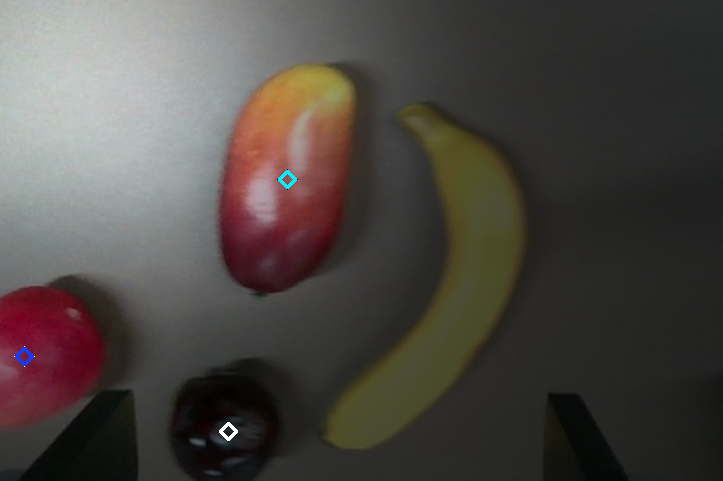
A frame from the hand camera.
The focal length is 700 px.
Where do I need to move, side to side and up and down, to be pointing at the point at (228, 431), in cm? 7.1 centimetres left, 9.4 centimetres down
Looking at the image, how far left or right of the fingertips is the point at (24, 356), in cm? 18.0 centimetres left
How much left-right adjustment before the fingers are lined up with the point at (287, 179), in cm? 3.6 centimetres left
